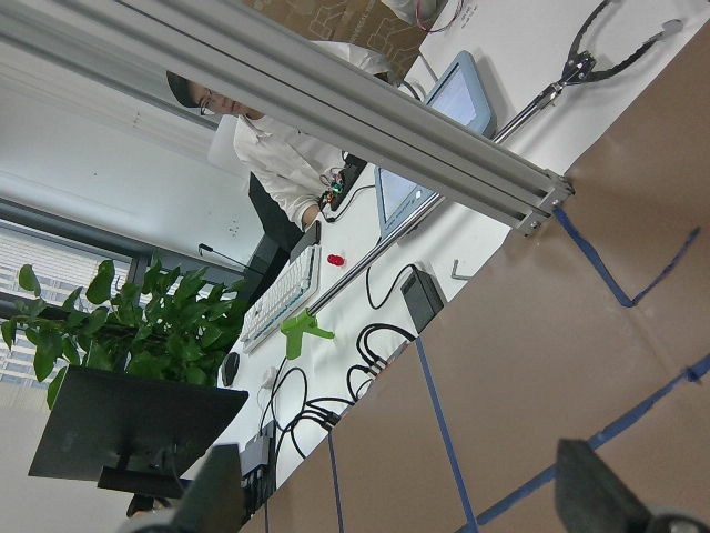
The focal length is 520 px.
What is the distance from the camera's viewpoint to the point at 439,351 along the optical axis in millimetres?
626

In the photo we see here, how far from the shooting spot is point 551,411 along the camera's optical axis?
46.4 centimetres

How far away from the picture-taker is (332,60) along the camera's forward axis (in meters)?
0.396

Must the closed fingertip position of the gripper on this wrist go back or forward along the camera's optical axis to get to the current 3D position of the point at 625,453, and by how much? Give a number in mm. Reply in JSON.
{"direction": "forward", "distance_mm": 235}

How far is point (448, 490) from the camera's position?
1.790 feet

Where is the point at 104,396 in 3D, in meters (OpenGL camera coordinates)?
(-0.442, -0.228, -0.902)

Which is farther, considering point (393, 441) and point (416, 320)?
point (416, 320)

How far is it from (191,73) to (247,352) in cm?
120.2

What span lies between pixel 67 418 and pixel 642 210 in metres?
0.972

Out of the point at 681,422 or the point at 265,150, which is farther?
the point at 265,150

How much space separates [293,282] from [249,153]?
586mm

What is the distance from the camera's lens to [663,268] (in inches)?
16.25

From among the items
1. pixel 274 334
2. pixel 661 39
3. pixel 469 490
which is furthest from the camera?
pixel 274 334

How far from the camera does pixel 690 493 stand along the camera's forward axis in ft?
1.141

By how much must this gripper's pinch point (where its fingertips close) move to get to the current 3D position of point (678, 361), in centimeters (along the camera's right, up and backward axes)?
(22.6, -1.3, -22.1)

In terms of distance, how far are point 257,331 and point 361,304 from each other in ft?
1.642

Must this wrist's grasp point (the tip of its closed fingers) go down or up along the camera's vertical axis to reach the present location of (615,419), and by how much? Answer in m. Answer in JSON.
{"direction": "down", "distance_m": 0.064}

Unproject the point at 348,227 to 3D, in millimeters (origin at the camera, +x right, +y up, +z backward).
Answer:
(-19, 88, -1151)

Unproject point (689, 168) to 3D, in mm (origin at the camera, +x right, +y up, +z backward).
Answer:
(270, 80, -418)

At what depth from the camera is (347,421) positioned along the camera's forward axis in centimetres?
76.5

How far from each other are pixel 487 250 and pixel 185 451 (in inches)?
30.09

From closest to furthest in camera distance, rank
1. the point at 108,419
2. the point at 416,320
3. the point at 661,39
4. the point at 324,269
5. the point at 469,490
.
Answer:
the point at 469,490, the point at 661,39, the point at 416,320, the point at 108,419, the point at 324,269

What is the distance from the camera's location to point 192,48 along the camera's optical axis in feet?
1.210

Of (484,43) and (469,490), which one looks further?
(484,43)

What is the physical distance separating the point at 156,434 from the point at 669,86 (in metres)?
1.001

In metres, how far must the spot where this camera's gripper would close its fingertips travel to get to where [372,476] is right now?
0.555

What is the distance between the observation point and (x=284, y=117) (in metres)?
0.413
